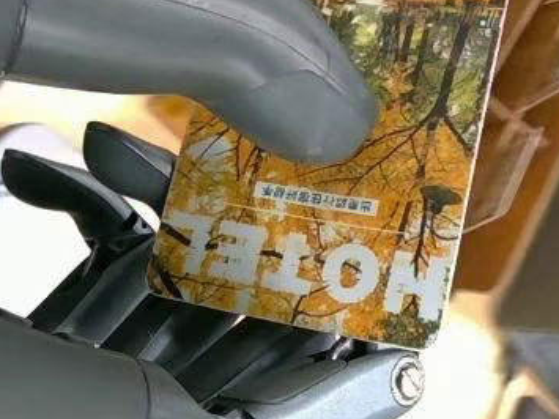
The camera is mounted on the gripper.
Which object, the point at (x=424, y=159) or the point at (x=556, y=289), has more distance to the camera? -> The point at (x=556, y=289)
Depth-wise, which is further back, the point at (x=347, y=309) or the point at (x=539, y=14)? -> The point at (x=539, y=14)
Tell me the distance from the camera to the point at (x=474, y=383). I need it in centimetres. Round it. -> 54 cm
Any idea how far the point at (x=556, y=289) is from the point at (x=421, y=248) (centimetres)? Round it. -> 43 cm
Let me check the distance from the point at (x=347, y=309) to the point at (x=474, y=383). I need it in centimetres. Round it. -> 47 cm
